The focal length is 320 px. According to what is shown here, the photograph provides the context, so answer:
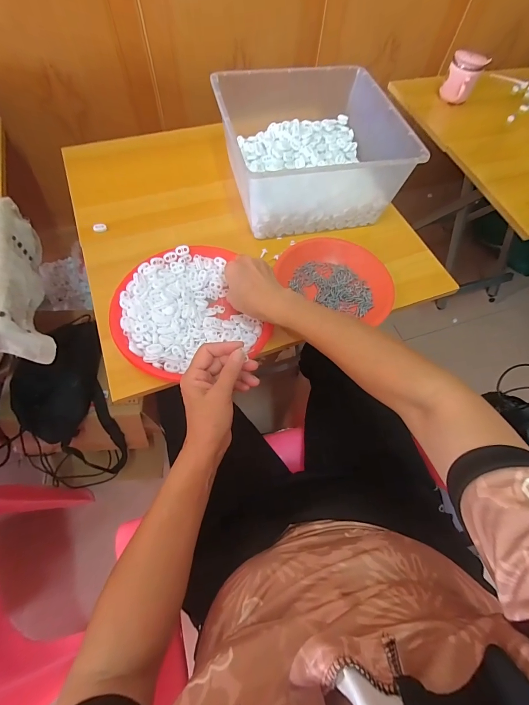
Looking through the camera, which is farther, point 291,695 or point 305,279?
point 305,279

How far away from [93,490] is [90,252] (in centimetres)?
60.8

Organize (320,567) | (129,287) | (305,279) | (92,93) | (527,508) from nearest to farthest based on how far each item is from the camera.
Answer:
(527,508) → (320,567) → (129,287) → (305,279) → (92,93)

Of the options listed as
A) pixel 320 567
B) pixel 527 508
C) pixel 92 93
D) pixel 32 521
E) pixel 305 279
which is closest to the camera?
pixel 527 508

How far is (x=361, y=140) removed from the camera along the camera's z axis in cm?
63.8

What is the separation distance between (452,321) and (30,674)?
1341mm

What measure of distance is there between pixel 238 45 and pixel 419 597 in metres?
1.085

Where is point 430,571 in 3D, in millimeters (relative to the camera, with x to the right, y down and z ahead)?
(163, 214, 315)

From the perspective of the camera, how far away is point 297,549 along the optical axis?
342 millimetres

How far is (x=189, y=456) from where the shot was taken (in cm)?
33.9

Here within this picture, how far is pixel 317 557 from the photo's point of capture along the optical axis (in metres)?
0.326

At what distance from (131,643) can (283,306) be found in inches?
14.05

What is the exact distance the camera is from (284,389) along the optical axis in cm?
94.8

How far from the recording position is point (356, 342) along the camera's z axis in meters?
0.345

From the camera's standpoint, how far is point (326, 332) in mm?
369

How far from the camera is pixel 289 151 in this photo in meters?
0.621

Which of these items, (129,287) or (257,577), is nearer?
(257,577)

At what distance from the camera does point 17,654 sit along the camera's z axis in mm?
483

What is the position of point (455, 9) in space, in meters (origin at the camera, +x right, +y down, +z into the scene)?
(0.497, -0.897, 0.840)

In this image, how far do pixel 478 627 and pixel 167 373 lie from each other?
0.395m

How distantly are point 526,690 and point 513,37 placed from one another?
151.0 cm

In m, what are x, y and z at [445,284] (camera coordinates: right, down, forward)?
(0.325, -0.123, 0.577)

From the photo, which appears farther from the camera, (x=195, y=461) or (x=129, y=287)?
(x=129, y=287)
